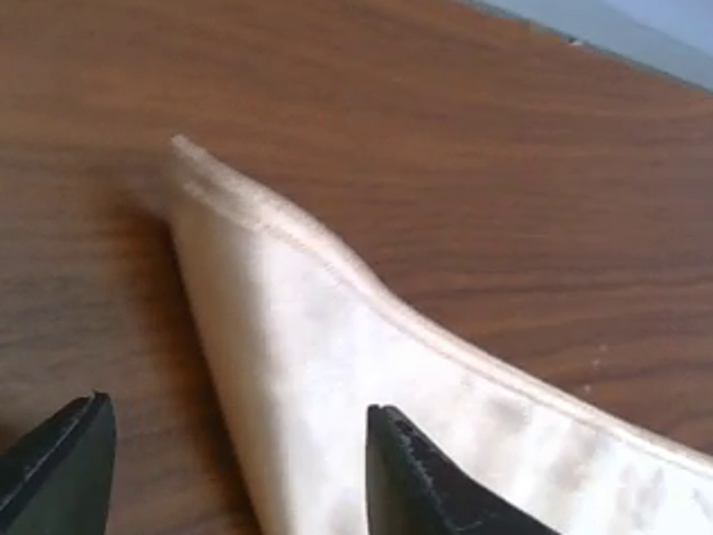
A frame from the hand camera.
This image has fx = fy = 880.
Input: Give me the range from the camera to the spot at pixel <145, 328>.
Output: about 0.181 m
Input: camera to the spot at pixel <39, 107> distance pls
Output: about 0.168 m
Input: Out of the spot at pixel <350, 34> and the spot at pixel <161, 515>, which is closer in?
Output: the spot at pixel <161, 515>
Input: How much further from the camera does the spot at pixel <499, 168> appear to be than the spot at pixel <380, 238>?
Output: about 0.052 m
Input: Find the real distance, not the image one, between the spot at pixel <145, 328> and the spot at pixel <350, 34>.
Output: about 0.108 m
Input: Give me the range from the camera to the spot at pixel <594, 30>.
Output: about 0.385 m
